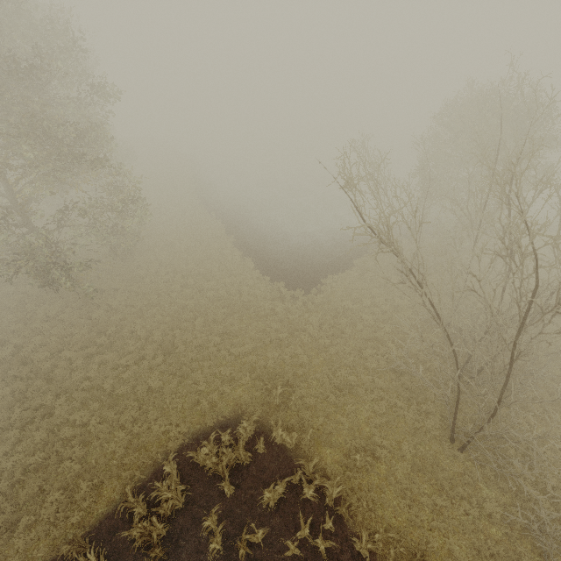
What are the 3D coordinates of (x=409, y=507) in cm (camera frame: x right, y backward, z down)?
(481, -1043, 846)

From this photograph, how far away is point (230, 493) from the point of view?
35.8 feet

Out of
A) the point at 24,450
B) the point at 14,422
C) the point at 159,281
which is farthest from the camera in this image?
the point at 159,281

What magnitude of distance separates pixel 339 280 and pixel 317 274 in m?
1.94

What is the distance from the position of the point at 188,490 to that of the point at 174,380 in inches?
196

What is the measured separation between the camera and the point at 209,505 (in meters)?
10.7

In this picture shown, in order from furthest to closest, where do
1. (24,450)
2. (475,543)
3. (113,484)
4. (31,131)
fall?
(31,131), (24,450), (113,484), (475,543)

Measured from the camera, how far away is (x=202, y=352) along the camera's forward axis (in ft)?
51.1

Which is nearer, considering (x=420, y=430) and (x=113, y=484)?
(x=113, y=484)

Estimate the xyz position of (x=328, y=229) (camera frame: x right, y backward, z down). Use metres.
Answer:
(4.67, -27.41, -5.01)

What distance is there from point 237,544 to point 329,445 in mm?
4721

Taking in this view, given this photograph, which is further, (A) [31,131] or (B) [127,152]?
(B) [127,152]

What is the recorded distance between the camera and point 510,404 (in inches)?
353

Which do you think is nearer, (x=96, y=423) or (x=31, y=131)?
(x=96, y=423)

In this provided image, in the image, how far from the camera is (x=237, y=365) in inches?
602

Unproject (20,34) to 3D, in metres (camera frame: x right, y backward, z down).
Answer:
(-14.71, -15.88, -13.92)

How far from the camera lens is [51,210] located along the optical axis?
1233 inches

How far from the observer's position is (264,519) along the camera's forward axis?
33.8 ft

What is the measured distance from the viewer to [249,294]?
20.0m

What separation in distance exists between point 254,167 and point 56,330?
34964 mm
